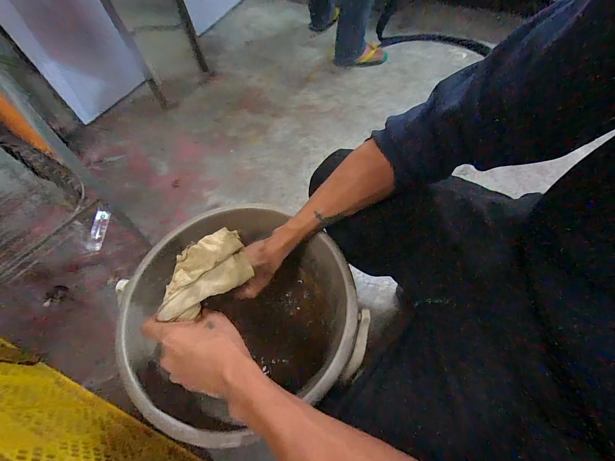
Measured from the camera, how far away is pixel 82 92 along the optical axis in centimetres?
89.0

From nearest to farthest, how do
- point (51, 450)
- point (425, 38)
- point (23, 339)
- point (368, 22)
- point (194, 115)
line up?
1. point (51, 450)
2. point (23, 339)
3. point (194, 115)
4. point (368, 22)
5. point (425, 38)

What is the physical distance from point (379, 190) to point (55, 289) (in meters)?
0.80

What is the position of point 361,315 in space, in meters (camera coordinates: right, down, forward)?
(0.074, 0.116, 0.375)

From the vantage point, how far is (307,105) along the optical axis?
1.02 m

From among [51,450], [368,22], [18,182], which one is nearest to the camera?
[51,450]

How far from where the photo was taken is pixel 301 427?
0.780 ft

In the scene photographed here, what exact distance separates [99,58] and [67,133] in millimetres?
266

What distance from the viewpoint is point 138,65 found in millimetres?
954

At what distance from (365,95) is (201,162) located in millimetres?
668

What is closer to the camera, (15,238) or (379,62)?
(15,238)

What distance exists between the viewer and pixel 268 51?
3.708 feet

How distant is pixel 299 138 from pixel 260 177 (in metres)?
0.21

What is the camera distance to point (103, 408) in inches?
20.86

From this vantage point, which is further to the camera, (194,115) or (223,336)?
(194,115)

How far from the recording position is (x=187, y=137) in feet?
3.19

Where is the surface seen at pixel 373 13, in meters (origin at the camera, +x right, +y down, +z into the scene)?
(0.264, -0.872, 1.096)

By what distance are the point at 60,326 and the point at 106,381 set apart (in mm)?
191

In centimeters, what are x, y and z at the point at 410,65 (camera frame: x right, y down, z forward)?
(43.3, -69.2, 114.4)

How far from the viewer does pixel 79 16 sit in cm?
80.2

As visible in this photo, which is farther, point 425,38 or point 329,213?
point 425,38

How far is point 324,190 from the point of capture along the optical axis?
1.198ft

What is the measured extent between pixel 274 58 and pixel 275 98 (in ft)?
0.81
